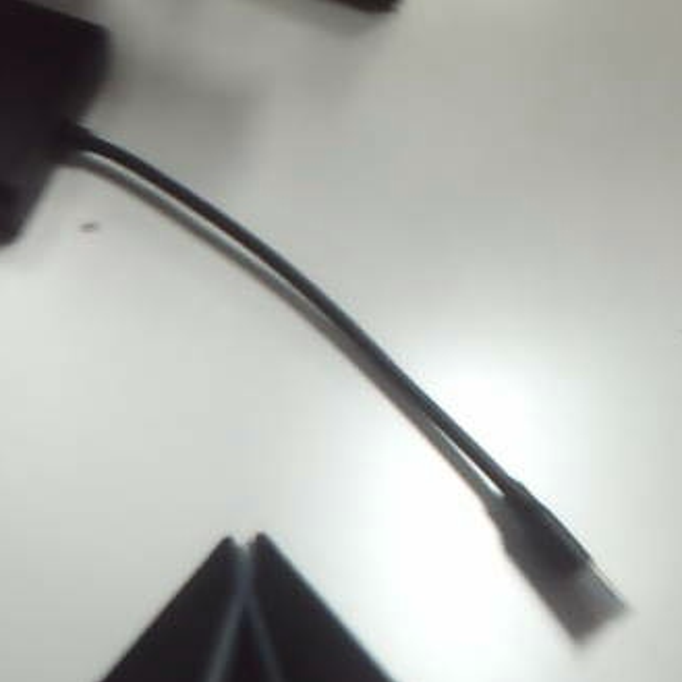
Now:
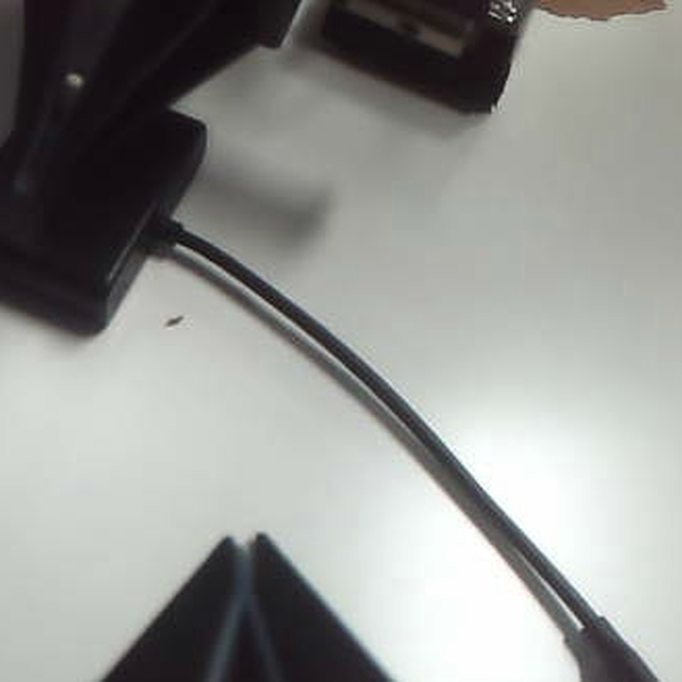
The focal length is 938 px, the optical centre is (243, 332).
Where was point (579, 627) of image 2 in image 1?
[500, 495]
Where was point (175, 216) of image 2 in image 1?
[82, 122]
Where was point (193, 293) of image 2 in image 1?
[107, 198]
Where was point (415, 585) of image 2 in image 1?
[340, 465]
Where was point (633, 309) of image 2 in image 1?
[541, 195]
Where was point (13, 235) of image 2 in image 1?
out of view
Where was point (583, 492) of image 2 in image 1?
[498, 369]
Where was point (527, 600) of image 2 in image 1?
[448, 472]
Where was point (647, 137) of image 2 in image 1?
[551, 30]
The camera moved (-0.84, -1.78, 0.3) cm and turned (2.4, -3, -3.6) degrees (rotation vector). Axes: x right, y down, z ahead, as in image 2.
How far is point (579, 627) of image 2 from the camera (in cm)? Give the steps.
Match in image 1: (500, 495)
Lens distortion: small
Without the rotation = (500, 495) rotated by (-2.4, 3, 3.6) degrees = (544, 557)
Disparity in y = 557 - 627 = -70 px
Pixels from centre = 557 - 332 = 225 px
Depth = (focal length · move down - pixels from centre · move ahead) / disparity = (938 · (-1.78) - 225 · 0.3) / (-70) = (-1669.64 - 67.5) / (-70) = -1737.14 / (-70) = 24.8 cm
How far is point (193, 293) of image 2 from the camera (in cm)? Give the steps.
Match in image 1: (107, 198)
Lens distortion: small
Without the rotation = (107, 198) rotated by (-2.4, 3, 3.6) degrees = (165, 232)
Disparity in y = 232 - 293 = -61 px
Pixels from centre = 232 - 332 = -100 px
Depth = (focal length · move down - pixels from centre · move ahead) / disparity = (938 · (-1.78) - (-100) · 0.3) / (-61) = (-1669.64 - (-30)) / (-61) = -1639.64 / (-61) = 26.9 cm
